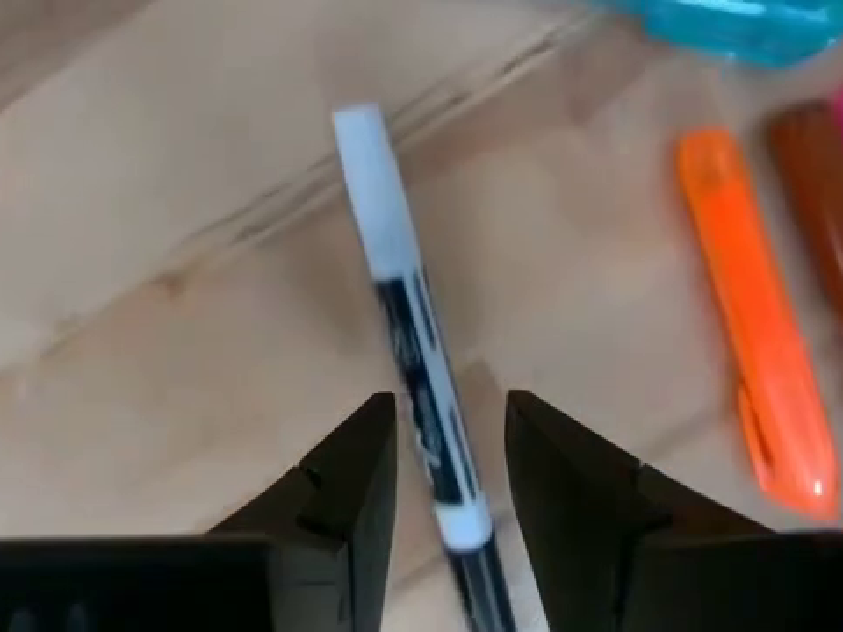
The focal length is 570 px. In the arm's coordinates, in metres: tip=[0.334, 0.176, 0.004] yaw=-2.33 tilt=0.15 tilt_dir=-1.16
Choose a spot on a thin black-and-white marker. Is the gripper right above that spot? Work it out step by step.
Thin black-and-white marker: at (406, 353)
Spot straight below the gripper: (448, 409)
Error right in the picture ≈ -0.008 m
Error up in the picture ≈ 0.012 m
Picture right, in the arm's axes = (cos(yaw), sin(yaw)) = (cos(-2.33), sin(-2.33)) = (-0.688, -0.725)
Picture up, in the arm's axes = (-sin(yaw), cos(yaw)) = (0.725, -0.688)
Move = error right × picture right + error up × picture up = -0.008 × (-0.688, -0.725) + 0.012 × (0.725, -0.688) = (0.014, -0.002) m
New position = tip + move = (0.334, 0.176) + (0.014, -0.002) = (0.348, 0.174) m
Distance to move = √(0.014² + (-0.002)²) = 0.014 m
Lined up (within 0.02 m)? 0.014 < 0.02, so yes
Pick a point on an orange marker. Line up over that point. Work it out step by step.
Orange marker: at (756, 334)
Spot straight below the gripper: (448, 409)
Error right in the picture ≈ 0.061 m
Error up in the picture ≈ 0.015 m
Picture right, in the arm's axes = (cos(yaw), sin(yaw)) = (cos(-2.33), sin(-2.33)) = (-0.688, -0.725)
Picture up, in the arm's axes = (-sin(yaw), cos(yaw)) = (0.725, -0.688)
Move = error right × picture right + error up × picture up = 0.061 × (-0.688, -0.725) + 0.015 × (0.725, -0.688) = (-0.031, -0.055) m
New position = tip + move = (0.334, 0.176) + (-0.031, -0.055) = (0.303, 0.121) m
Distance to move = √((-0.031)² + (-0.055)²) = 0.063 m
Lined up before moving (within 0.02 m)? 0.063 ≥ 0.02, so no
